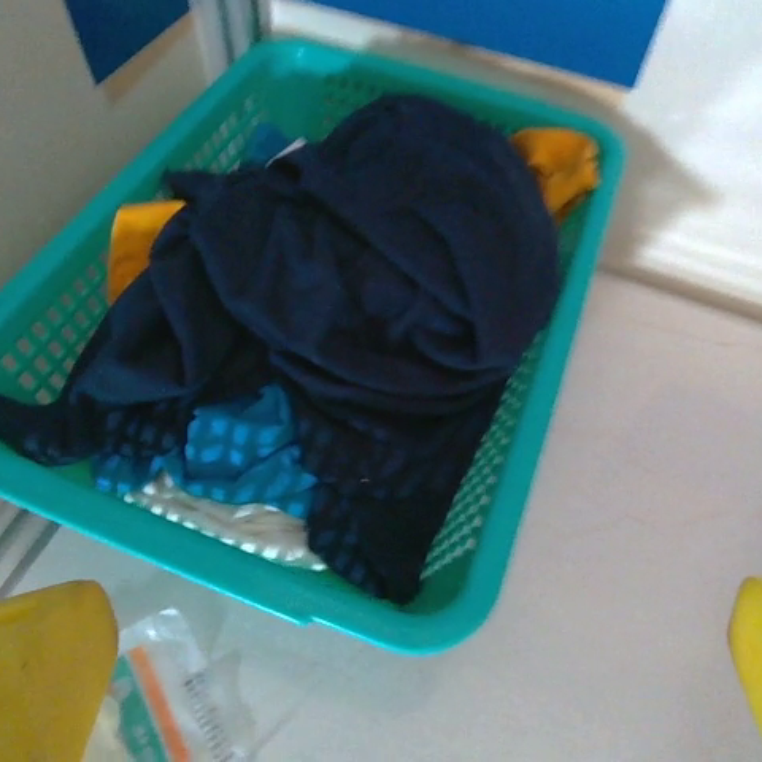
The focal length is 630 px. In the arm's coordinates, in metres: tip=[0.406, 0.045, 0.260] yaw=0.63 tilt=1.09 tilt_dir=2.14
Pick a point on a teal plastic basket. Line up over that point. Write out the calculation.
Teal plastic basket: pixel (19, 348)
Going straight down, the gripper lands: below the picture
Error right in the picture ≈ -0.176 m
Error up in the picture ≈ 0.162 m
Picture right, in the arm's axes = (cos(yaw), sin(yaw)) = (cos(0.63), sin(0.63)) = (0.808, 0.589)
Picture up, in the arm's axes = (-sin(yaw), cos(yaw)) = (-0.589, 0.808)
Move = error right * picture right + error up * picture up = -0.176 * (0.808, 0.589) + 0.162 * (-0.589, 0.808) = (-0.238, 0.027) m
Goal = tip + move = (0.406, 0.045) + (-0.238, 0.027) = (0.168, 0.072) m
Distance to move = sqrt((-0.238)^2 + 0.027^2) = 0.240 m
Lined up before moving (within 0.02 m)? 0.240 >= 0.02, so no
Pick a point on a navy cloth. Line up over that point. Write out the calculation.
Navy cloth: pixel (372, 270)
Going straight down, the gripper lands: below the picture
Error right in the picture ≈ -0.010 m
Error up in the picture ≈ 0.189 m
Picture right, in the arm's axes = (cos(yaw), sin(yaw)) = (cos(0.63), sin(0.63)) = (0.808, 0.589)
Picture up, in the arm's axes = (-sin(yaw), cos(yaw)) = (-0.589, 0.808)
Move = error right * picture right + error up * picture up = -0.010 * (0.808, 0.589) + 0.189 * (-0.589, 0.808) = (-0.119, 0.147) m
Goal = tip + move = (0.406, 0.045) + (-0.119, 0.147) = (0.287, 0.192) m
Distance to move = sqrt((-0.119)^2 + 0.147^2) = 0.189 m
Lined up before moving (within 0.02 m)? 0.189 >= 0.02, so no
